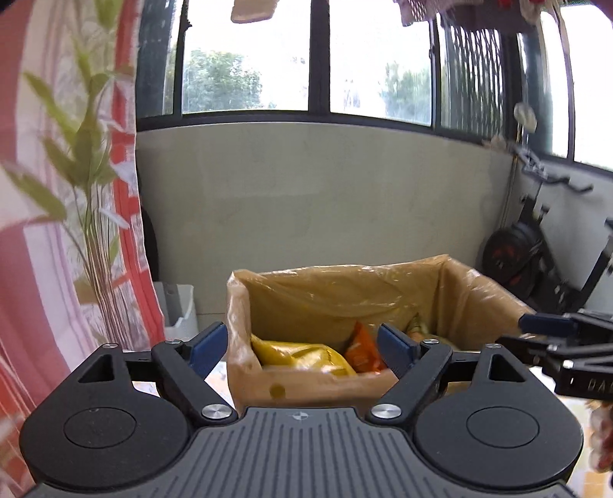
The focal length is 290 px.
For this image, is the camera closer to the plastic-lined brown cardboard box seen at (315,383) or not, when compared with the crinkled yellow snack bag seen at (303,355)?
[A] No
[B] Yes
[B]
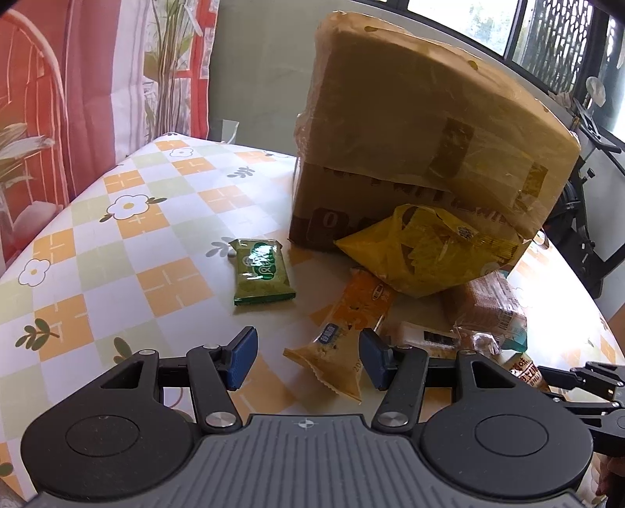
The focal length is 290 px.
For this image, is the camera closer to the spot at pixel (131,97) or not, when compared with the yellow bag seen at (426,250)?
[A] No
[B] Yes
[A]
